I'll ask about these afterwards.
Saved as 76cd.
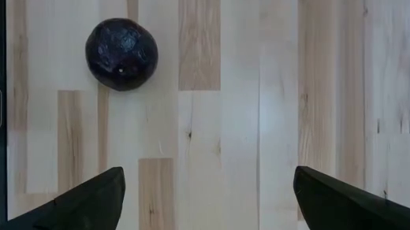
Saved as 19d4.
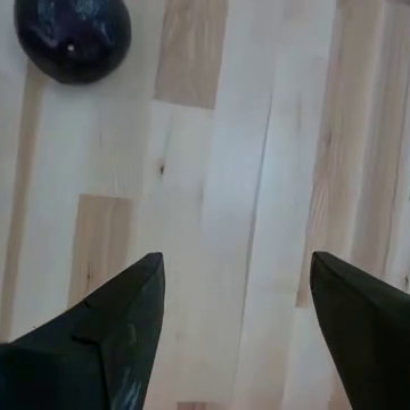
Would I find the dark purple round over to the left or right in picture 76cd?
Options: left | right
left
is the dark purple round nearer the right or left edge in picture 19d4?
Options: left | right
left
